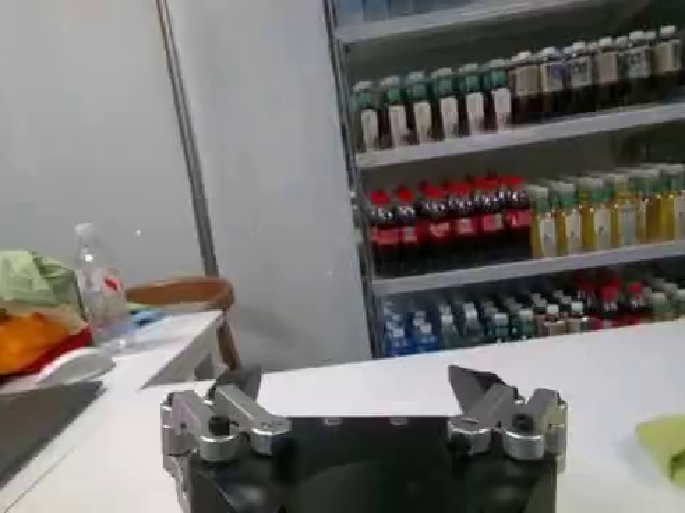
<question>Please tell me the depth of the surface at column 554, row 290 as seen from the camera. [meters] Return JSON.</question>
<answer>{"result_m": 1.46}</answer>
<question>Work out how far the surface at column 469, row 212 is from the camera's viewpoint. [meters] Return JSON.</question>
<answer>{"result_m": 1.29}</answer>
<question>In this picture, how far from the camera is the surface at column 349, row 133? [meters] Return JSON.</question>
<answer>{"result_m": 1.14}</answer>
